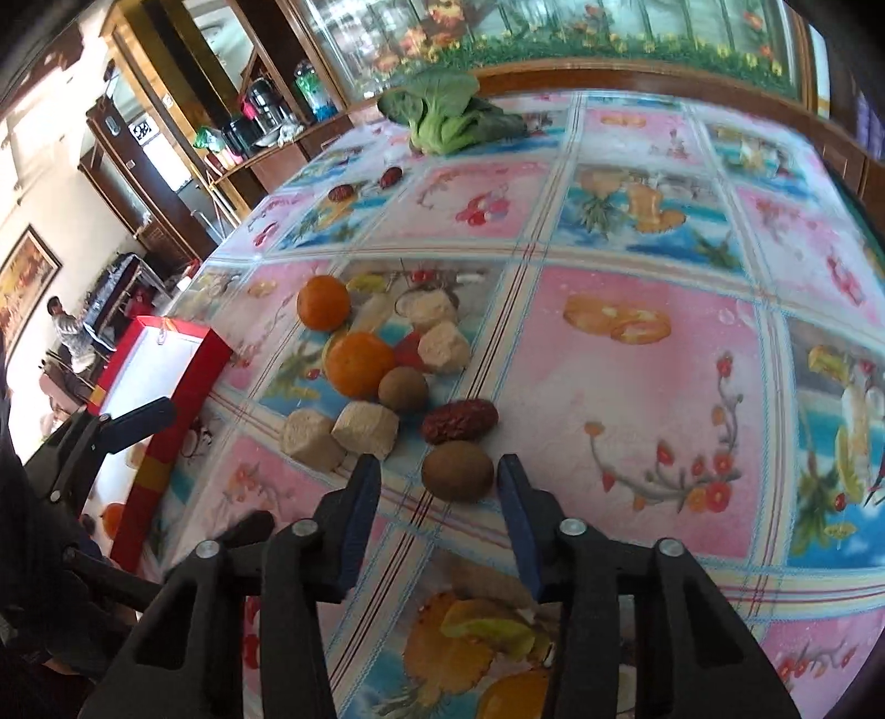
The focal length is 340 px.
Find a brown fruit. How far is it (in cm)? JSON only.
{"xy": [465, 418], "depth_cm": 12.7}
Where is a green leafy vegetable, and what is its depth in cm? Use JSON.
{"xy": [437, 105], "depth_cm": 27.0}
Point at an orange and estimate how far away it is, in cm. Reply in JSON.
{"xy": [324, 300], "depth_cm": 18.9}
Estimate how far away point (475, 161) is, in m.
0.29
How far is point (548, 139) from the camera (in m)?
0.28
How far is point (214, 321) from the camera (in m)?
0.29
